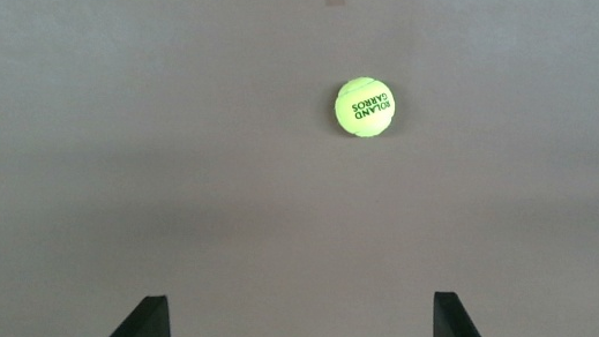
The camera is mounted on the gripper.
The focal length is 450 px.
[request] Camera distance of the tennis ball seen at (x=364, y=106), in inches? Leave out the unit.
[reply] 19.3
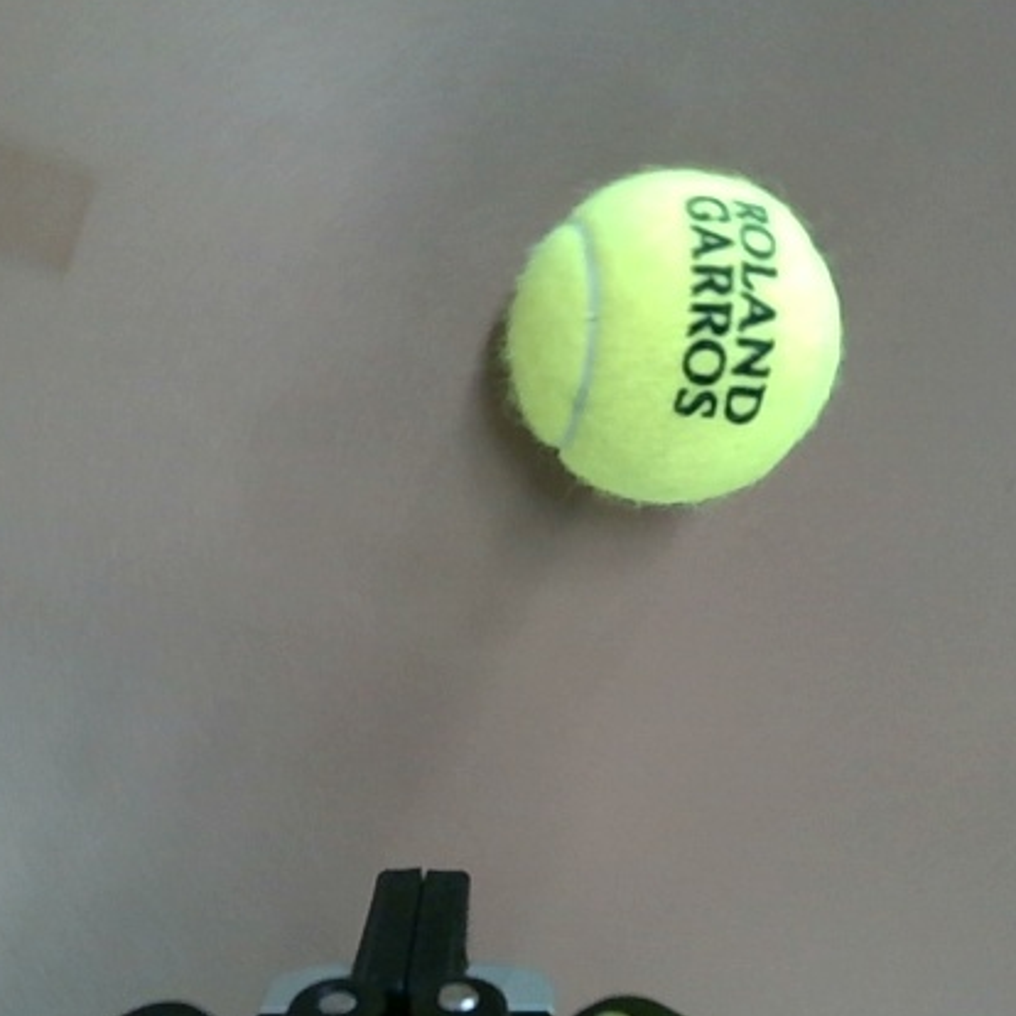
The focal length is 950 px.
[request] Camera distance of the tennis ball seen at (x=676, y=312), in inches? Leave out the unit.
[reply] 6.8
